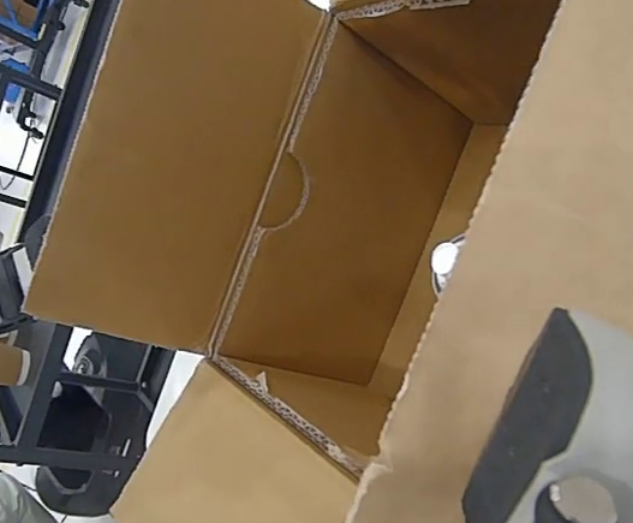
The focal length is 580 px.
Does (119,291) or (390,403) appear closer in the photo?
(119,291)

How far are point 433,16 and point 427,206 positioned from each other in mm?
159

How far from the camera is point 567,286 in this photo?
0.458ft

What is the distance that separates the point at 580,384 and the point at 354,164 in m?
0.321

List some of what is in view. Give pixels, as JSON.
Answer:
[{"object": "can", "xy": [446, 261]}]

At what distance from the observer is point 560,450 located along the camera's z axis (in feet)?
0.266

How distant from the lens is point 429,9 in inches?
12.27

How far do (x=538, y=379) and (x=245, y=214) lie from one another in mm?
295

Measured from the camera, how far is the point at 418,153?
1.395 ft

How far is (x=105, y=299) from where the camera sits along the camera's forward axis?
340 mm

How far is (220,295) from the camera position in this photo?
37.7 cm

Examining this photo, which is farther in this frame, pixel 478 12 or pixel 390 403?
pixel 390 403

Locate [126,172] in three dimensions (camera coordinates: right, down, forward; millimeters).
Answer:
(-113, -48, 334)

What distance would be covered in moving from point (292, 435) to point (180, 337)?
116 mm

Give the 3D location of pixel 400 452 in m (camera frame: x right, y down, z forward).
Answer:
(0.021, 0.051, 0.147)

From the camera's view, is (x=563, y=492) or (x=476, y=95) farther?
(x=476, y=95)

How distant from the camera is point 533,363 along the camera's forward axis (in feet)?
0.321

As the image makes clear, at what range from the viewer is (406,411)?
0.147 metres
